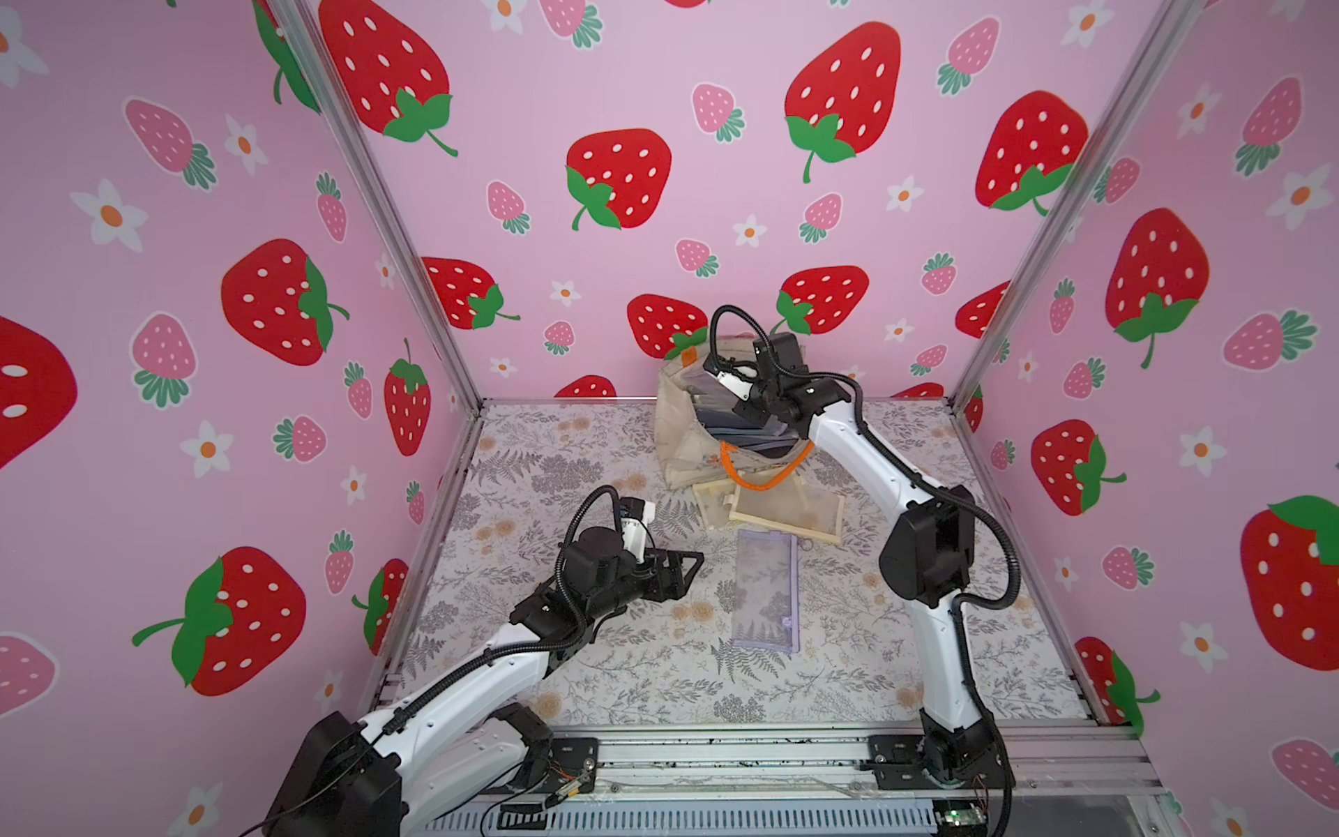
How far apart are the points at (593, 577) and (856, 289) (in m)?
0.80
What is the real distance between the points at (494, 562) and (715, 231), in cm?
75.5
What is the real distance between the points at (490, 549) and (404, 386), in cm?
35.8
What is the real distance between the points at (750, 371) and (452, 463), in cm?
74.9
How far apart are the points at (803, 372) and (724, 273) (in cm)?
37.9
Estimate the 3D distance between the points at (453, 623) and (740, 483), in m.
0.57
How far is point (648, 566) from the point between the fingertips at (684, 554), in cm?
10.6
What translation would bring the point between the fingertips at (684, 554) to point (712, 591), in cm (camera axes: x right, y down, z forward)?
5.0, 9.5, 12.9
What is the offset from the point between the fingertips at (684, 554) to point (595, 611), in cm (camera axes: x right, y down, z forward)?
-11.2, 4.2, -15.1
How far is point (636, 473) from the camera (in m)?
1.11
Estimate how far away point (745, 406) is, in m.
0.86
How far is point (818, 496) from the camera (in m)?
1.07
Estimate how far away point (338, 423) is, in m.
0.75
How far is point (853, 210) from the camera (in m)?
0.93
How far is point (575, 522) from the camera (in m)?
0.61
